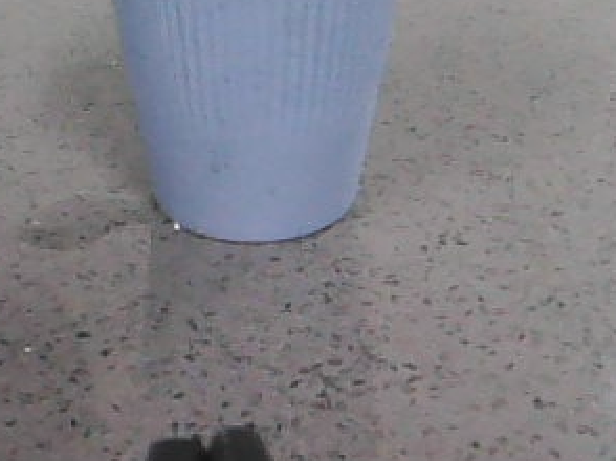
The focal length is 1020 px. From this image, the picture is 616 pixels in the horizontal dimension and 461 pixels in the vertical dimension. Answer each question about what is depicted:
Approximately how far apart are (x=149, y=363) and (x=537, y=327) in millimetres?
87

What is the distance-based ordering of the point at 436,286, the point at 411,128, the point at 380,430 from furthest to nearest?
1. the point at 411,128
2. the point at 436,286
3. the point at 380,430

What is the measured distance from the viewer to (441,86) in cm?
34.9

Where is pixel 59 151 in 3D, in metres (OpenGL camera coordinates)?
(-0.074, 0.024, -0.303)

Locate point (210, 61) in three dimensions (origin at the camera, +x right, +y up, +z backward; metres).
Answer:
(-0.022, 0.038, -0.227)

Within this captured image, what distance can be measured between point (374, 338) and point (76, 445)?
70mm

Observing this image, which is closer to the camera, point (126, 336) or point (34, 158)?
point (126, 336)

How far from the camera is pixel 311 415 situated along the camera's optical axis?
0.679ft

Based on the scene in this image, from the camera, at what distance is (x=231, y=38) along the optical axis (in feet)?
0.73

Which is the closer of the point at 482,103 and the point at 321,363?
the point at 321,363

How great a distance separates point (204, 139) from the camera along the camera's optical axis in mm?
242

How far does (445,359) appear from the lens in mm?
224

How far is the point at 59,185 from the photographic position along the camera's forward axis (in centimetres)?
28.5

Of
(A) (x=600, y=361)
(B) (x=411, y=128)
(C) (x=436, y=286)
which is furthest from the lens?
(B) (x=411, y=128)

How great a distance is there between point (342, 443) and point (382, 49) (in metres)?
0.10

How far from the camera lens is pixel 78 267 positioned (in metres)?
0.25

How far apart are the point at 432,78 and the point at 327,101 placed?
123mm

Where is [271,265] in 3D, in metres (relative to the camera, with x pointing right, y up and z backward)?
(-0.009, -0.009, -0.253)

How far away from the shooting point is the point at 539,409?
21.2cm

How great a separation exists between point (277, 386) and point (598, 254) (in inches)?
3.74

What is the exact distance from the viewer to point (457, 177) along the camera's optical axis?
0.29 m

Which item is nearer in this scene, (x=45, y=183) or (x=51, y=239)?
(x=51, y=239)

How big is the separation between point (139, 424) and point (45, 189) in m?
0.10
